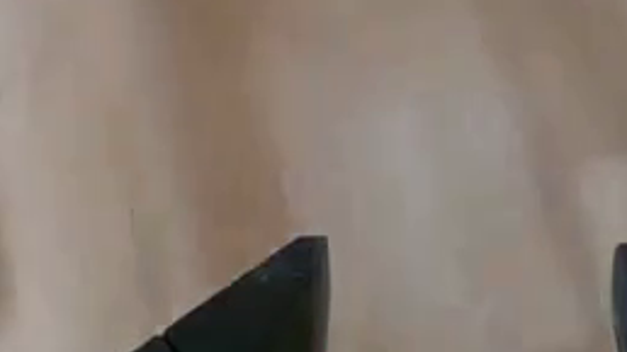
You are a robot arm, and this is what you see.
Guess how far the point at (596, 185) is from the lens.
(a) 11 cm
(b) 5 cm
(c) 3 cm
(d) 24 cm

d

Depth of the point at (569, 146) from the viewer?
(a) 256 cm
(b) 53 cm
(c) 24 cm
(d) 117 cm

c

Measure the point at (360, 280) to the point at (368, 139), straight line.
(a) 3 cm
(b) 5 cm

b

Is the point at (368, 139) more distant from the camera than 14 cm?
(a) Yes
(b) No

a

